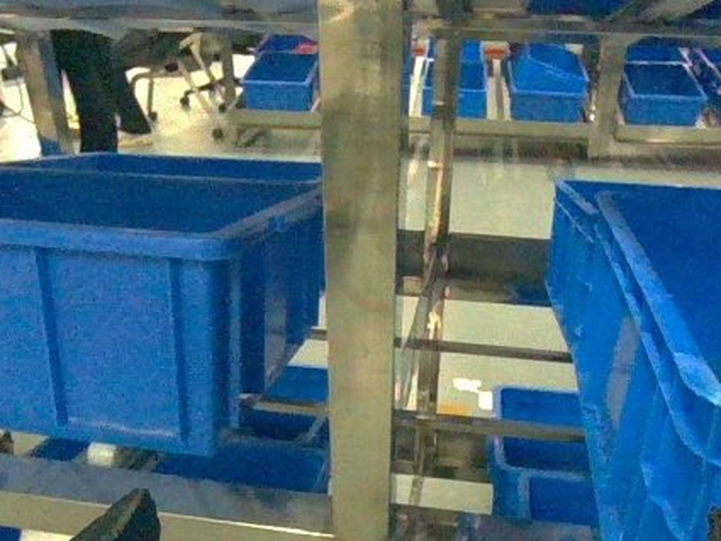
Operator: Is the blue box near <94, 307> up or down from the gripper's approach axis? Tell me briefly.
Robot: You'd move down.
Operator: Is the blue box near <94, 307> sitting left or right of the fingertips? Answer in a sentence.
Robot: Measured against the claw, the blue box near <94, 307> lies left.
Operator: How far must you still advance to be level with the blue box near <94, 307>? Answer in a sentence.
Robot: Moving straight along its axis, the tool tip reaches the level of the blue box near <94, 307> after 35.5 centimeters.
